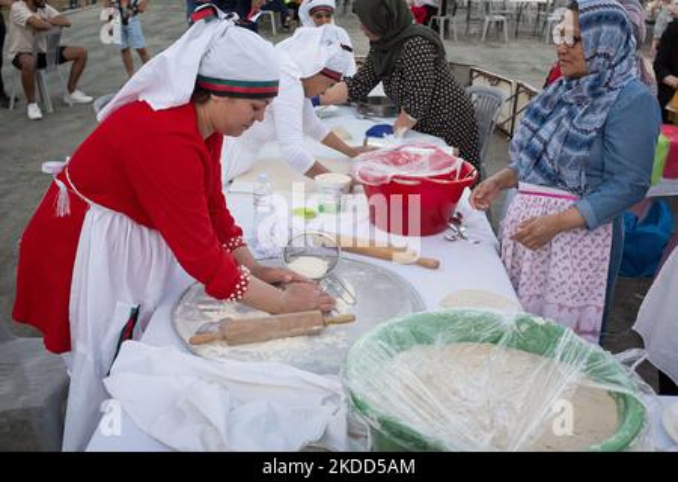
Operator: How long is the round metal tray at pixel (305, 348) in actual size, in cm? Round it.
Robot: Approx. 63 cm.
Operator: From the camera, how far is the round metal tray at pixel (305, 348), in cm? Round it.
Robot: Approx. 221 cm.
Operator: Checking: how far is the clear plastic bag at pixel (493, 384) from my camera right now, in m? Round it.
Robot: Approx. 1.81 m.
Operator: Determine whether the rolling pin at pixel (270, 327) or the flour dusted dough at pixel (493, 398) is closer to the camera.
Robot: The flour dusted dough.
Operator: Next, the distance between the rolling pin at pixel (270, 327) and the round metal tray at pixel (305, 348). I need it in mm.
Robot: Approx. 99 mm.
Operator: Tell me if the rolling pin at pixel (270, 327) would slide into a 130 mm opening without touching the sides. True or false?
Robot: True.
